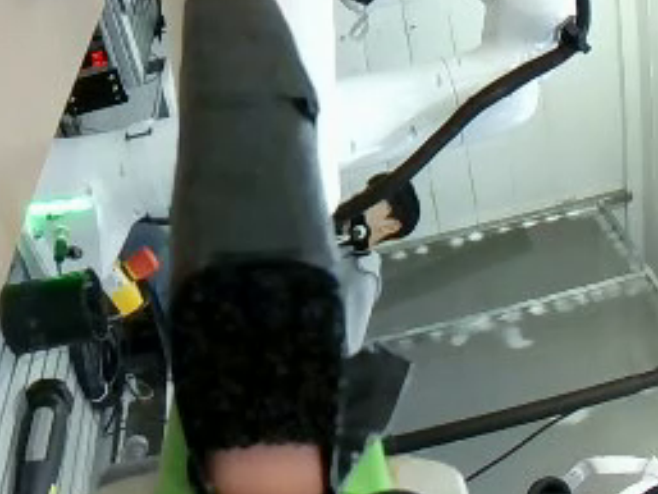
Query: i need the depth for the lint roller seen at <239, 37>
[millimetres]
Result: Roughly 131 millimetres
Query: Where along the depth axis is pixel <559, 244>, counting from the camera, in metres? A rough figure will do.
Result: Roughly 4.63 metres
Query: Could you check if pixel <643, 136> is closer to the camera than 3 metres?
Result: No
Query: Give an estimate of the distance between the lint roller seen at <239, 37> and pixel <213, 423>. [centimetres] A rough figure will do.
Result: Roughly 6 centimetres
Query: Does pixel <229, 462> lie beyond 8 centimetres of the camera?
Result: Yes
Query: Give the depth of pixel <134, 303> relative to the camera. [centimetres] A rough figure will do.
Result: Roughly 124 centimetres
